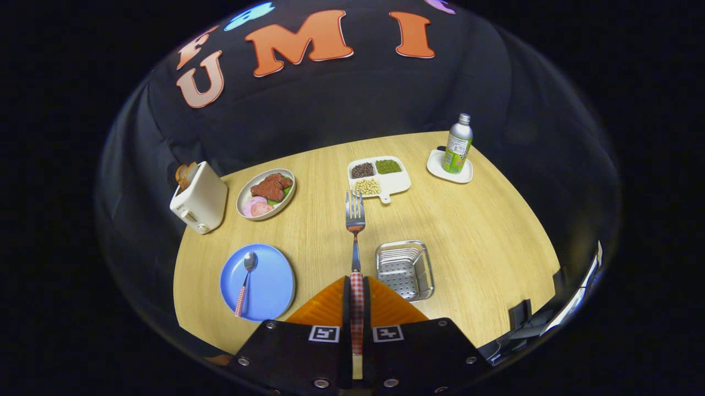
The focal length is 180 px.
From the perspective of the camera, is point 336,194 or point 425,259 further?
point 336,194

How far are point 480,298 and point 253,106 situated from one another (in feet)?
3.068

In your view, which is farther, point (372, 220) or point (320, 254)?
point (372, 220)

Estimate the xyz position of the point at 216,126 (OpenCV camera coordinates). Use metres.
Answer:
(-0.622, -0.404, 0.538)

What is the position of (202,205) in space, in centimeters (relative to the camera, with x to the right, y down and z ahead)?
(-43.3, 0.0, 36.8)

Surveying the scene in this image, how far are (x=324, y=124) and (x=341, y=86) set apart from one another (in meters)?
0.189

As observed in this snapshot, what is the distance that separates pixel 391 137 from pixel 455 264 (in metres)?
0.539

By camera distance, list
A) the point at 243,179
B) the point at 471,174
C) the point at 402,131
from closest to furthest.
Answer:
1. the point at 471,174
2. the point at 243,179
3. the point at 402,131

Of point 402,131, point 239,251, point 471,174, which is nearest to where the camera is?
point 239,251

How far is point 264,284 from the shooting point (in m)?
0.307

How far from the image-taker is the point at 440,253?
30.9 centimetres

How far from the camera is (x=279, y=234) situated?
0.399 meters

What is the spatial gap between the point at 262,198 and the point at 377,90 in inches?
22.47

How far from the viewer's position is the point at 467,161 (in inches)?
17.84

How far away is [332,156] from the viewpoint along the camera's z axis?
582 mm

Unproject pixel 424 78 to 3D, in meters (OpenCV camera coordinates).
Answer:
(0.252, -0.541, 0.467)

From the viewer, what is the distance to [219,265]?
0.348 m

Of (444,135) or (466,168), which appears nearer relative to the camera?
(466,168)

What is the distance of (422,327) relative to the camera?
0.201ft

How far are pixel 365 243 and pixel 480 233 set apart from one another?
0.250 meters

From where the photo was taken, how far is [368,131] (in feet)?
2.191

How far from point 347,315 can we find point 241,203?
20.79 inches

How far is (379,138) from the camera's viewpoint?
0.624 metres
